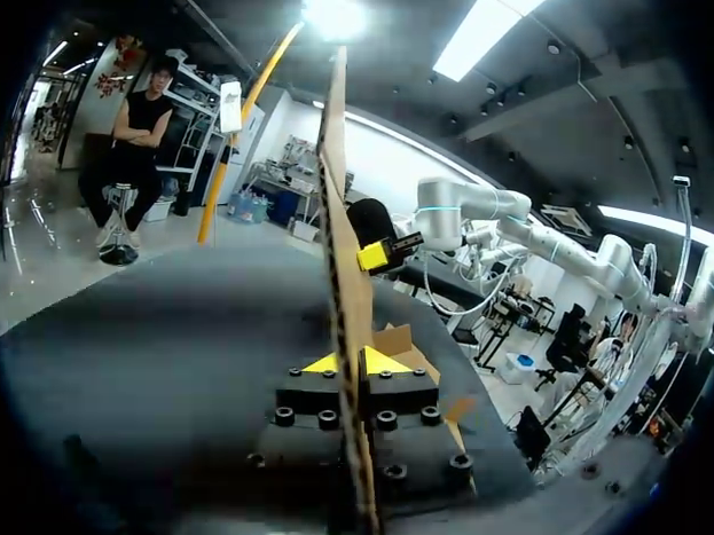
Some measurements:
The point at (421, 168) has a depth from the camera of 4678mm.
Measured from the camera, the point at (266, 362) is 269mm away.
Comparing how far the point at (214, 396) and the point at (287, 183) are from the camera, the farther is the point at (287, 183).
